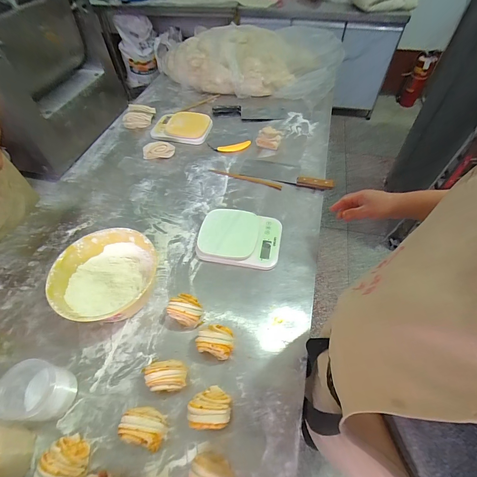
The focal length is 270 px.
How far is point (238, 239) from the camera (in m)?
0.650
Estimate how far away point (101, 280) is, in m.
0.523
